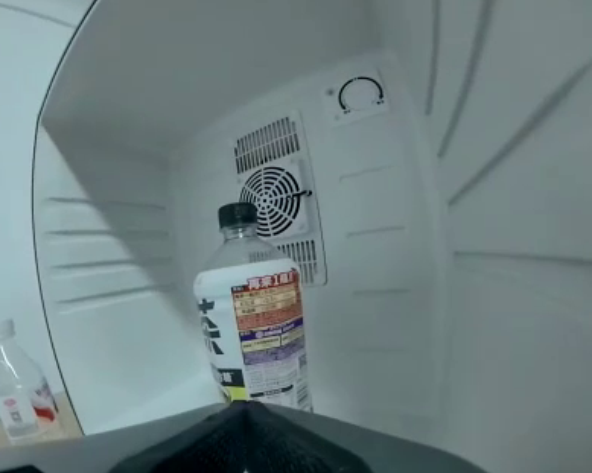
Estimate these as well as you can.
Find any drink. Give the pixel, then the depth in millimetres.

254,324, 134 mm

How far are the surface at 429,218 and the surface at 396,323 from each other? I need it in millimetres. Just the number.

103

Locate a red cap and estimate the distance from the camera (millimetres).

Not found

